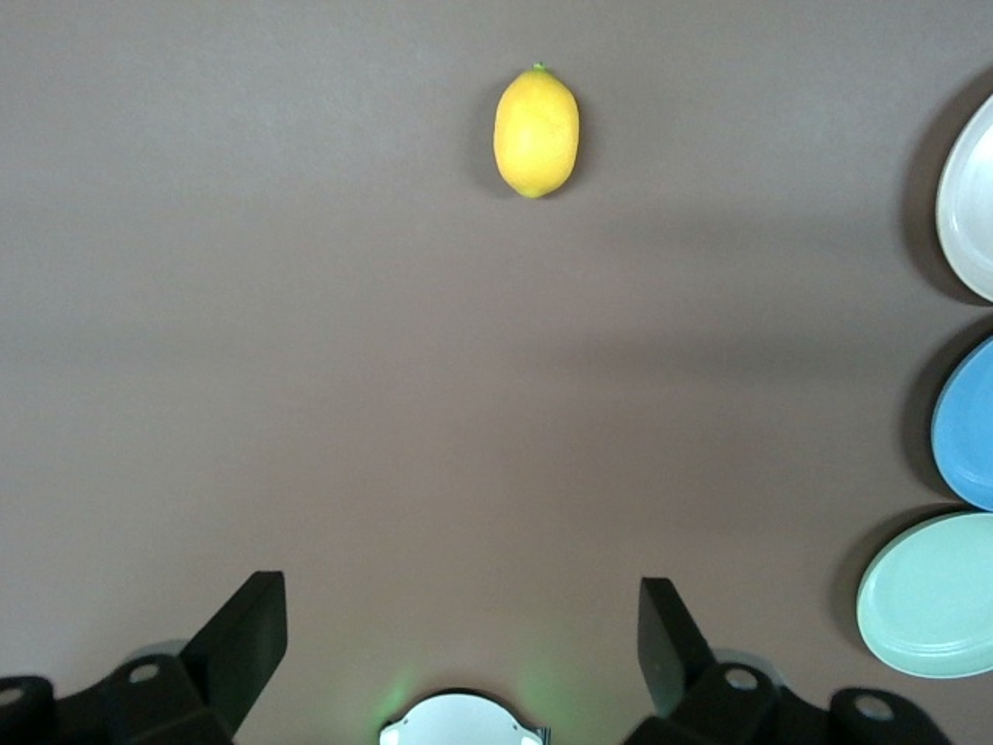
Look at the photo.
- Along whichever side is longest, how long is the yellow lemon in mm? Digits only.
= 94
- Before I pick it up, is the yellow lemon wider than 100 mm? Return a boolean.
= False
- The mint green plate @ x=930, y=598 and the yellow lemon @ x=534, y=134: distance in mm? Digits only.
= 599
